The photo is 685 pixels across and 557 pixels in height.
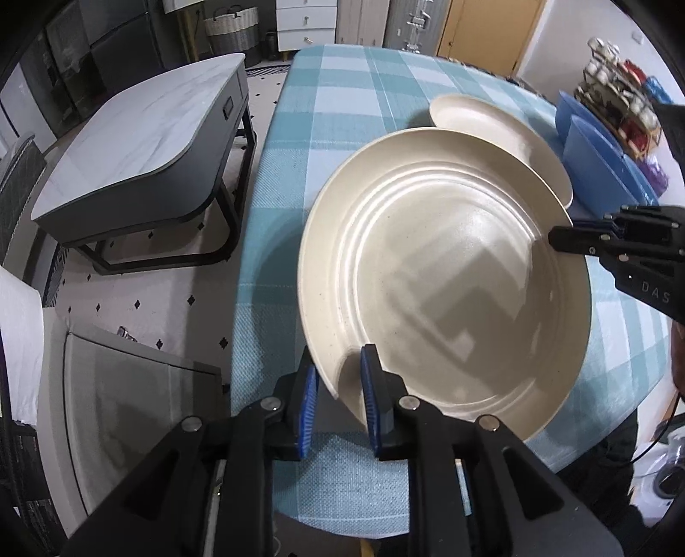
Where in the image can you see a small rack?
(621, 99)

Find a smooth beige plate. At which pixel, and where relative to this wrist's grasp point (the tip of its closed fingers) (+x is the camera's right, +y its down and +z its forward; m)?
[484, 124], offset (0.192, -0.248, 0.133)

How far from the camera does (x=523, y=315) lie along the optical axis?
0.490ft

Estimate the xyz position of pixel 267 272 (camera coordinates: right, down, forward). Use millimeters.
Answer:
(-47, -9, 168)

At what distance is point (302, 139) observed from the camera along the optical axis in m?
0.224

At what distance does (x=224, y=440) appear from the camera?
0.209 feet

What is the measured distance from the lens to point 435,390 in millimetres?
133

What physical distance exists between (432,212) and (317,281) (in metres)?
0.088

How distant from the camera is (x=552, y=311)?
0.473 ft

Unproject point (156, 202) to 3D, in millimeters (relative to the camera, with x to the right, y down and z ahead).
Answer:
(-345, -155, 388)

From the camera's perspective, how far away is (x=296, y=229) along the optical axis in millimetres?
182

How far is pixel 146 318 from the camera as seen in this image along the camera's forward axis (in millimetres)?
572

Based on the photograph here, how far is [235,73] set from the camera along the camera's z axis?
19.32 inches

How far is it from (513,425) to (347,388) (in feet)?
0.346

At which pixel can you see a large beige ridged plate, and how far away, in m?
(450, 279), 0.152 m

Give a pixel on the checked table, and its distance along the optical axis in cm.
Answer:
[343,107], 25.3 cm

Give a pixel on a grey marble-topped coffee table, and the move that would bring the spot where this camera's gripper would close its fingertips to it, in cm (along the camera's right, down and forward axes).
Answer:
[141,142], offset (-39.6, -32.1, 22.4)

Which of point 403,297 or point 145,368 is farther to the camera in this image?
point 145,368

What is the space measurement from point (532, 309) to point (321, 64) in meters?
0.439

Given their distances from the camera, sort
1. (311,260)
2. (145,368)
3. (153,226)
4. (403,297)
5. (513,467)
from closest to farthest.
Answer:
(513,467) → (311,260) → (403,297) → (145,368) → (153,226)

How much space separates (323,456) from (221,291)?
574mm

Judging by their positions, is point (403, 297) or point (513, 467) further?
point (403, 297)
